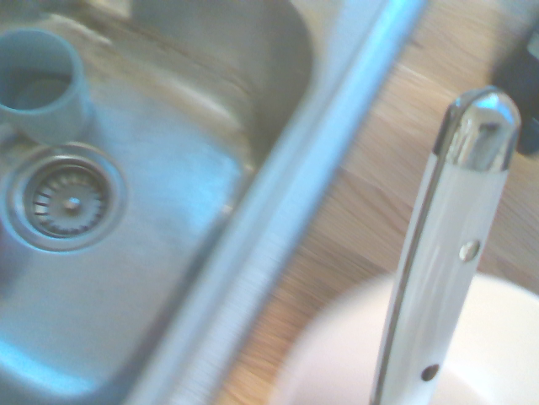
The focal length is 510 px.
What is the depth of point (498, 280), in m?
0.340
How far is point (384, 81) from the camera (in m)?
0.375
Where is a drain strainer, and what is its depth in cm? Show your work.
Pixel: (70, 196)
Endpoints: (27, 201), (107, 201)
Span in pixels = 107 - 27 = 80 px
Physical span ≈ 7.8 cm
Distance = focal length × physical span / span in pixels = 510 × 7.8 / 80 = 49.7 cm
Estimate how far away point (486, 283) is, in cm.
32.0
